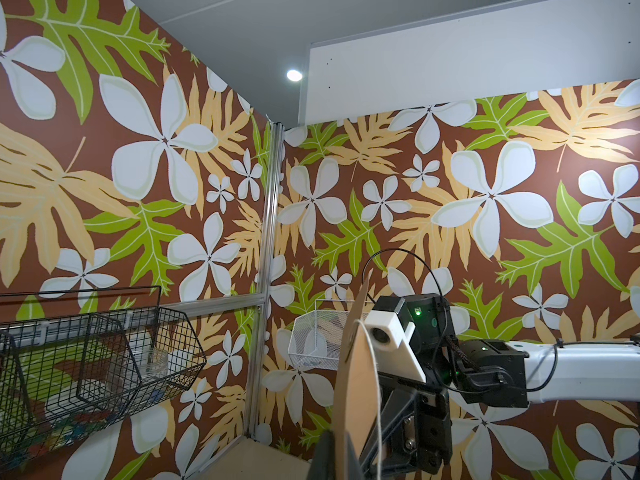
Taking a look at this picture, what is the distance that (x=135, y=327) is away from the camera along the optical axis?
521mm

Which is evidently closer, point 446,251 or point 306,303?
point 446,251

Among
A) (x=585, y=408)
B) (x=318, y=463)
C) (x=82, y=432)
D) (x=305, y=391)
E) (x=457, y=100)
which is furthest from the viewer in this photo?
(x=305, y=391)

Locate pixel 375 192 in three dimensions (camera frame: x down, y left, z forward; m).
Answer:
(-0.126, -0.160, 0.757)

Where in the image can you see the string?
(375, 373)

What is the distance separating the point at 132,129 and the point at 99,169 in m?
0.09

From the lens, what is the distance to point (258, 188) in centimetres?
87.3

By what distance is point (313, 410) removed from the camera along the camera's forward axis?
31.24 inches

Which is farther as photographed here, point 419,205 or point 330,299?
point 330,299

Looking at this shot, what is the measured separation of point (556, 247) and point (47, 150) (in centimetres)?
94.5

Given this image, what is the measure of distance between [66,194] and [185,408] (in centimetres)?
50.0

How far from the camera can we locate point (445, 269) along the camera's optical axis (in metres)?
0.66

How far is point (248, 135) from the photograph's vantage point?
81.7 centimetres

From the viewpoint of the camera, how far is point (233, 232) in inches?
30.67

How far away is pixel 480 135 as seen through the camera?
2.118 feet

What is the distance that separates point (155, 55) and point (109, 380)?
0.58 m

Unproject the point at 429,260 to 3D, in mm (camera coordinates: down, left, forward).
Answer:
(49, -285, 677)

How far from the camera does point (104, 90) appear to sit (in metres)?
0.48
